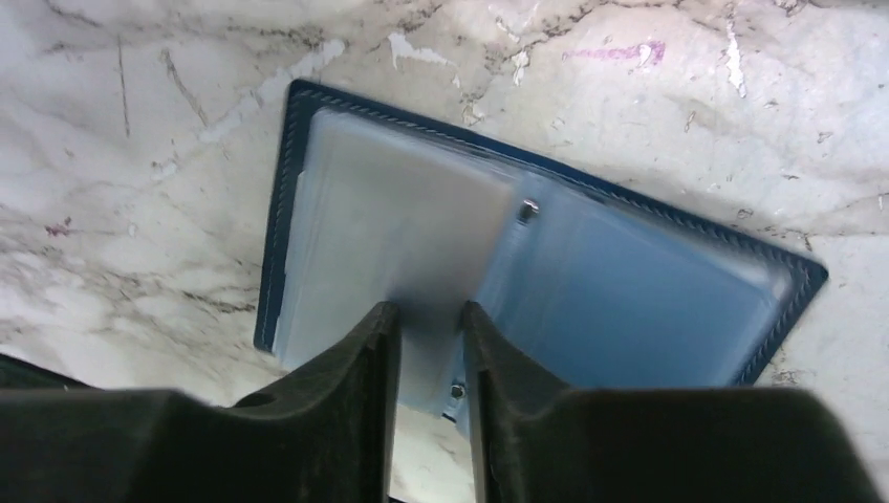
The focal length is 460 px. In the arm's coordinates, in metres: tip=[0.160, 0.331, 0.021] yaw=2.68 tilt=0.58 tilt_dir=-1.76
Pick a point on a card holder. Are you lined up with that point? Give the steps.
Card holder: pixel (629, 304)
Spot straight below the gripper: (436, 302)
Gap right in the picture: about 0.063 m
Gap up in the picture: about 0.003 m
Picture right, in the arm's axes = (cos(yaw), sin(yaw)) = (cos(2.68), sin(2.68)) = (-0.895, 0.445)
Picture up, in the arm's axes = (-sin(yaw), cos(yaw)) = (-0.445, -0.895)
Move = gap right * picture right + gap up * picture up = 0.063 * (-0.895, 0.445) + 0.003 * (-0.445, -0.895) = (-0.058, 0.025) m
Target = tip + move = (0.160, 0.331) + (-0.058, 0.025) = (0.102, 0.356) m
Length of the move = sqrt((-0.058)^2 + 0.025^2) = 0.063 m
Lined up (within 0.02 m)? 0.063 >= 0.02, so no
